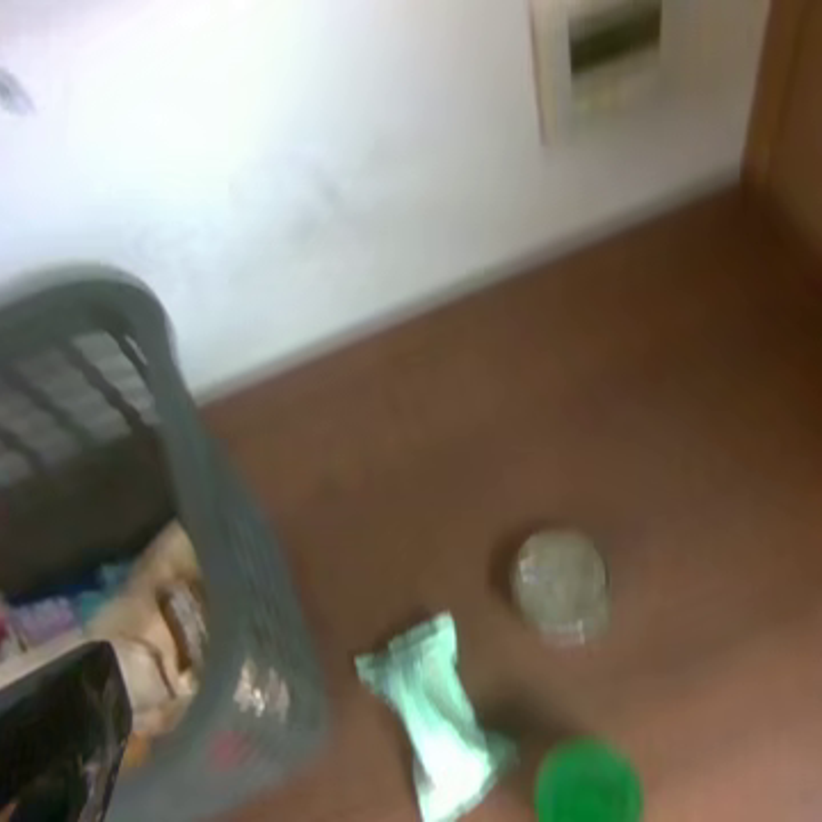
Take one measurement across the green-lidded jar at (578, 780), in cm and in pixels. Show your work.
True span: about 7.1 cm
Opposite edges: (537, 780), (640, 780)
Apparent span = 640 - 537 = 103 px
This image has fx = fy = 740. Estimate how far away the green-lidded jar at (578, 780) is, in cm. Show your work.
Depth = focal length * true span / apparent span = 740 * 7.1 / 103 = 51.0 cm
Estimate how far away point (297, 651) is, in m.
0.516
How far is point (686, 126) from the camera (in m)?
0.714
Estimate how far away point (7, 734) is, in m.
0.072
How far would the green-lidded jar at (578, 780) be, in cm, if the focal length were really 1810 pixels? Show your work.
Depth = focal length * true span / apparent span = 1810 * 7.1 / 103 = 124.8 cm
